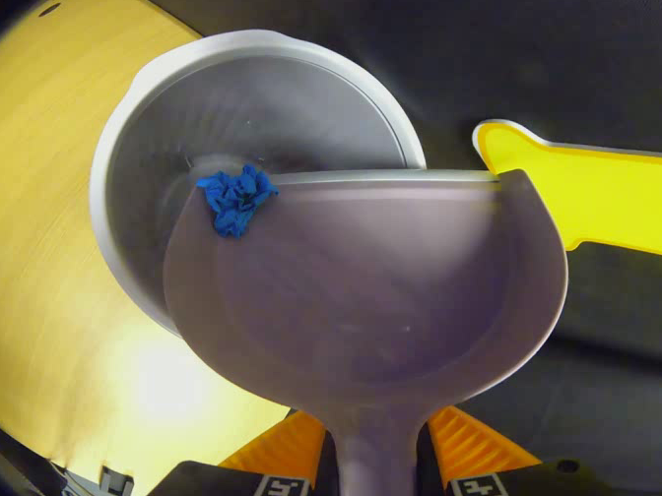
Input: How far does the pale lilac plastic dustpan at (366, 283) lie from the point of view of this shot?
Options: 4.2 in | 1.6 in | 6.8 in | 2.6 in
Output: 6.8 in
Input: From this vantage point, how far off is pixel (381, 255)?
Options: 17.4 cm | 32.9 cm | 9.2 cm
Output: 17.4 cm
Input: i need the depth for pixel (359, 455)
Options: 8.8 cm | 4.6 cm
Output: 8.8 cm
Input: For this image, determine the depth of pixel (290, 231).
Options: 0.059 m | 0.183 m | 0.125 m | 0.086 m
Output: 0.183 m
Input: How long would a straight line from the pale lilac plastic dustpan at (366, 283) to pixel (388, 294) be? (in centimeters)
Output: 1.4 cm
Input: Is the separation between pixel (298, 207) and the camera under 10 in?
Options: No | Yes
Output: Yes
